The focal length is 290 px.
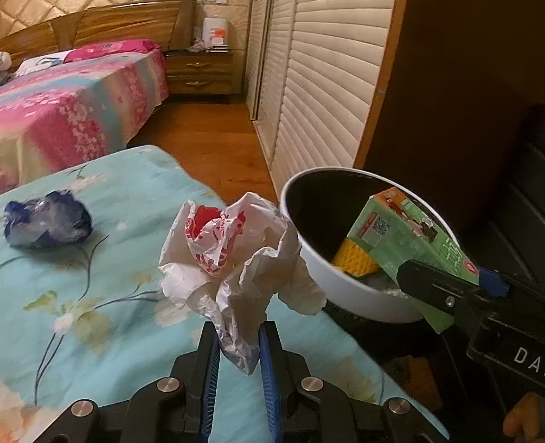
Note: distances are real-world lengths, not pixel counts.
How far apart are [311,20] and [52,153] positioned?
75.4cm

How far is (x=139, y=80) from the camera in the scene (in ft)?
3.825

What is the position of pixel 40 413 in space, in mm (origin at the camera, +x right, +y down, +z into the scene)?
(-137, 111, 100)

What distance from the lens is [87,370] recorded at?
0.133 meters

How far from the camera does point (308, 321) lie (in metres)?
0.190

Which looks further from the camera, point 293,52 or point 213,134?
point 213,134

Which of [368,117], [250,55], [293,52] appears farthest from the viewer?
[250,55]

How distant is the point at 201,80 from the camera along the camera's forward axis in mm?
1758

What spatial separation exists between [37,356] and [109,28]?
2.199 metres

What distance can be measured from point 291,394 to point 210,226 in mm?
60

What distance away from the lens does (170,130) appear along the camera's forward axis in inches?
57.19

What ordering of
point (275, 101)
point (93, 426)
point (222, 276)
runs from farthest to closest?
point (275, 101) > point (222, 276) > point (93, 426)

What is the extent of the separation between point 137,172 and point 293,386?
0.300 meters

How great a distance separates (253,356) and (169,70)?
2.008 m

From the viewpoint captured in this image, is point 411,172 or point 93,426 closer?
point 93,426

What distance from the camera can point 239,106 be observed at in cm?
191.8

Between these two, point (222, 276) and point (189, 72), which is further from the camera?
point (189, 72)

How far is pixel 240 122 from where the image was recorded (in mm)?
1669

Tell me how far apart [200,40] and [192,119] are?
0.685 metres

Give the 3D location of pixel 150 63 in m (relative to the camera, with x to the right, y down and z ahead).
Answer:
(-0.652, -0.928, 1.369)

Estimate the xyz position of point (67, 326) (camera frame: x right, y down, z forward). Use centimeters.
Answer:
(-14.0, 6.9, 15.2)

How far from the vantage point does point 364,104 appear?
46.9 cm

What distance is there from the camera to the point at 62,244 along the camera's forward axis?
19.1cm
